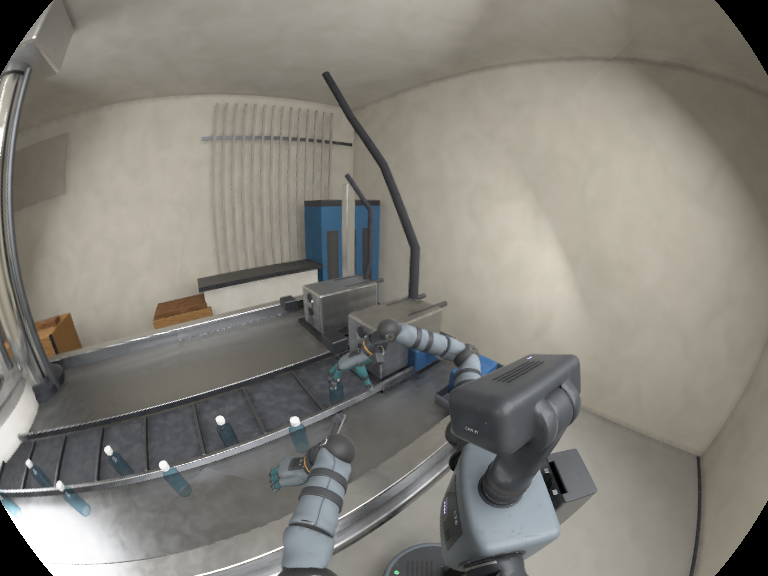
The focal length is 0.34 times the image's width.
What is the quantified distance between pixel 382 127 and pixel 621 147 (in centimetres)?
293.2

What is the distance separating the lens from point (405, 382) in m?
1.23

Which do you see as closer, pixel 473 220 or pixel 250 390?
pixel 250 390

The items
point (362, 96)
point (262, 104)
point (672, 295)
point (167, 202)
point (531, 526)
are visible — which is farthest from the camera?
point (362, 96)

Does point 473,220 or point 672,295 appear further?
point 473,220

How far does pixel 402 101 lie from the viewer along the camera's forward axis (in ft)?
9.29

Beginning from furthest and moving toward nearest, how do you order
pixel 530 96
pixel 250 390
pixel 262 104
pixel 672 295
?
pixel 262 104
pixel 530 96
pixel 672 295
pixel 250 390

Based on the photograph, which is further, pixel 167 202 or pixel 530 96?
pixel 167 202

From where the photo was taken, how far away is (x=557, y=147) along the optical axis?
1.70 meters

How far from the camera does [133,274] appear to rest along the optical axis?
2183mm

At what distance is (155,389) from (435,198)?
3024mm

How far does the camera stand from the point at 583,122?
4.722 feet

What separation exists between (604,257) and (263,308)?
2.71 metres

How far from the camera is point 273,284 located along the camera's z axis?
2861 mm

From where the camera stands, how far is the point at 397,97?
2873 mm

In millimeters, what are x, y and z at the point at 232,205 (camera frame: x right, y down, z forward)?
(-1895, -1032, 2826)

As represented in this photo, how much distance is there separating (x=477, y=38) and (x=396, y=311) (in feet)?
7.58

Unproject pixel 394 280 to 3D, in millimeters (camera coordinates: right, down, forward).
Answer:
(145, -104, 3662)

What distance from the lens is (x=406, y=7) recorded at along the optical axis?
3.648ft

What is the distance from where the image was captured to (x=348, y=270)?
2.18 m

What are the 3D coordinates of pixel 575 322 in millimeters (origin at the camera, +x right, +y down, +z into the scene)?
(1695, 305, 1903)

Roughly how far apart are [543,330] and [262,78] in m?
4.00

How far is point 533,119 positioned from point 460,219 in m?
1.30
